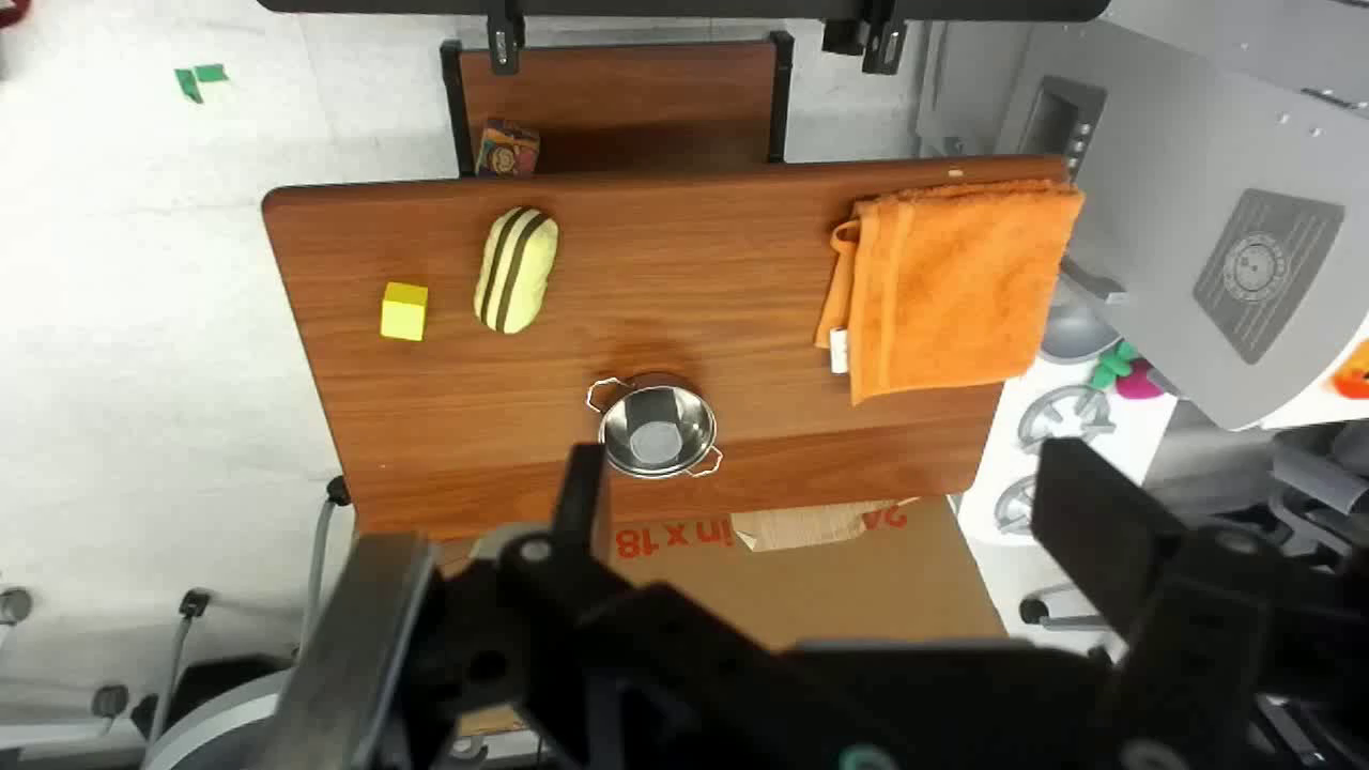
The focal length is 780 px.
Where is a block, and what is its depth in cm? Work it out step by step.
Location: (406, 297)
Endpoints: (400, 338), (406, 284)
Size in pixels = sqrt((406 - 400)**2 + (338 - 284)**2) = 54 px
True size ~ 4.0 cm
Depth = focal length * true size / size in pixels = 780 * 4.0 / 54 = 57.8 cm
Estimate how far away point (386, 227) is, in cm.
56.2
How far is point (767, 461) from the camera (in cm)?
74.6
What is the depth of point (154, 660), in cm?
186.4
